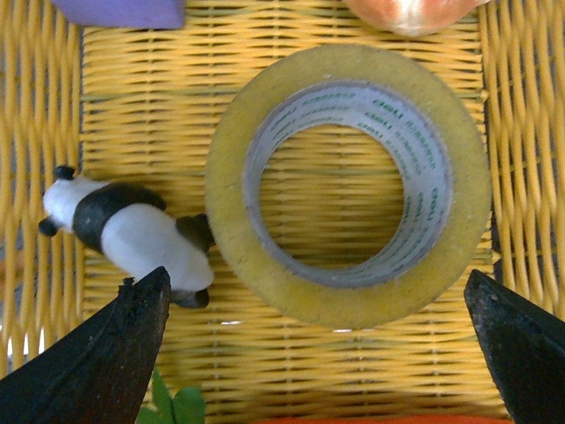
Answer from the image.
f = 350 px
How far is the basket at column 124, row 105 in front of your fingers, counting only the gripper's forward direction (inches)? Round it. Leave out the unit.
4
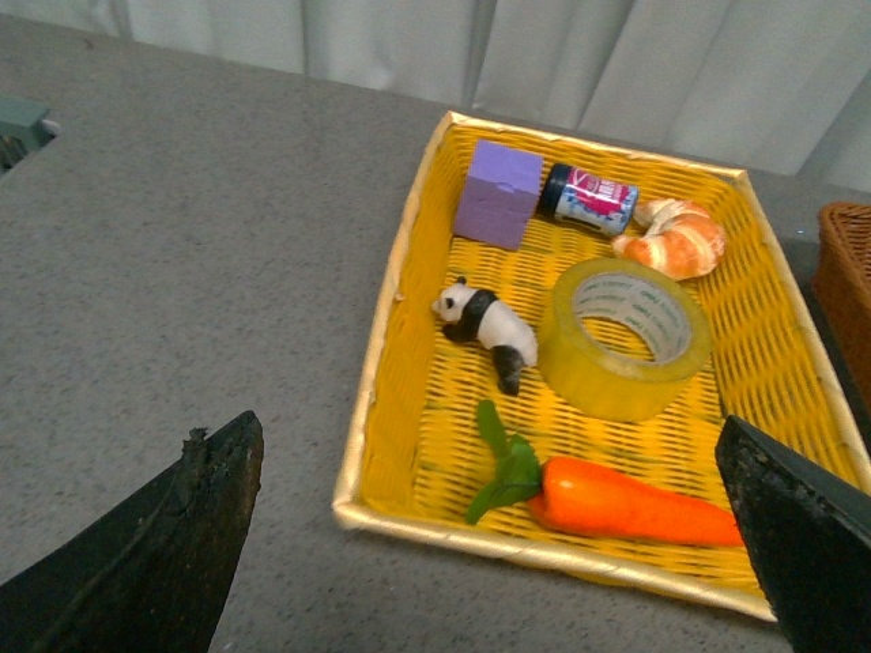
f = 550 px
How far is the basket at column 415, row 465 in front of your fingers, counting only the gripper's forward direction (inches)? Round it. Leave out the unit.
6
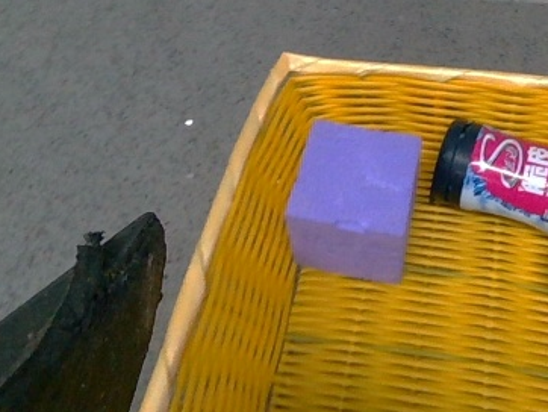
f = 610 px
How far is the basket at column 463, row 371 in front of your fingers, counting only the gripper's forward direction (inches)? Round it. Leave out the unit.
5
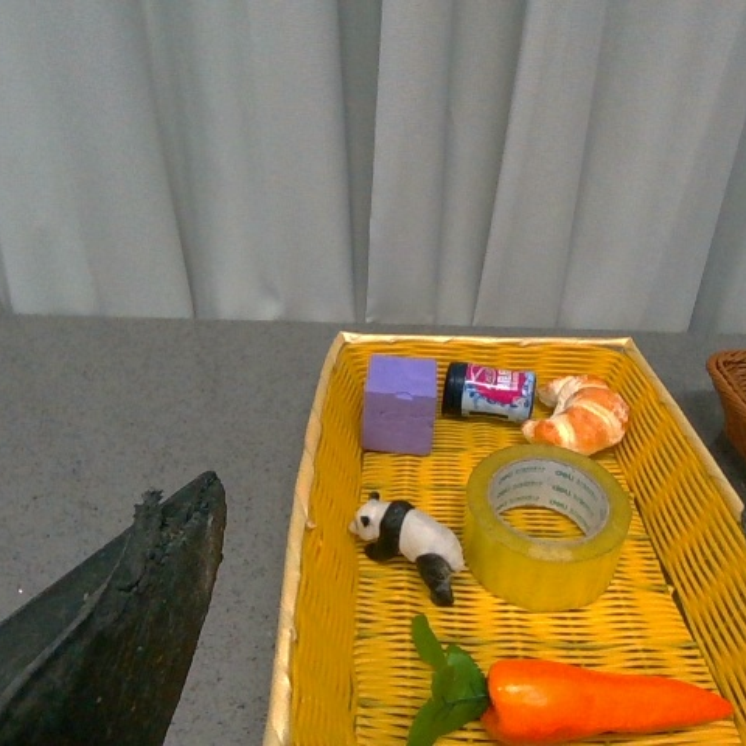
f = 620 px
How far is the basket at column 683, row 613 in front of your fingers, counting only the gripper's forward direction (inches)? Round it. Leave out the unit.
8
